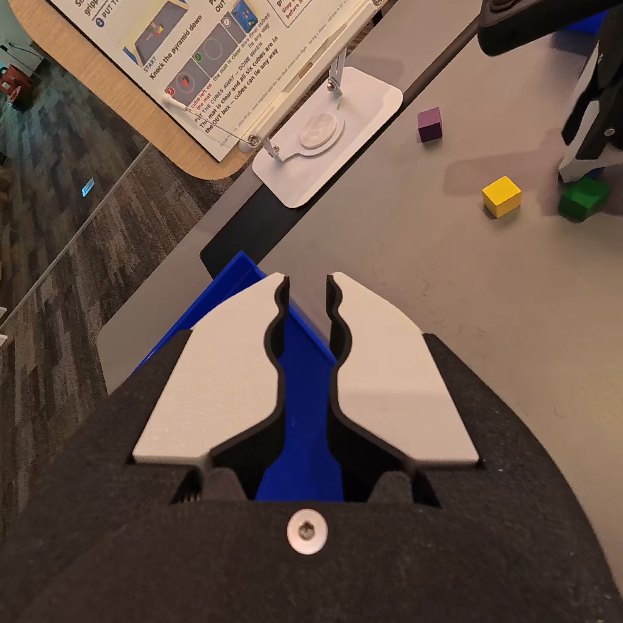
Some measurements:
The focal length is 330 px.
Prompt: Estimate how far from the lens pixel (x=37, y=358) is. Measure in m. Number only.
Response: 2.284

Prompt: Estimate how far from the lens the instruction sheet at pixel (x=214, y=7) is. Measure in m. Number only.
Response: 0.302

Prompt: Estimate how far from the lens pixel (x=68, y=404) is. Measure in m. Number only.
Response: 1.926

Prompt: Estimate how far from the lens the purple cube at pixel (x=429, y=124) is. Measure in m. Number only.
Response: 0.389

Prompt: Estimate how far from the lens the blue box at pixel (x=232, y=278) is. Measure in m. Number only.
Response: 0.380

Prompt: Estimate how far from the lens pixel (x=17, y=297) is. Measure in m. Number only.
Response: 2.796

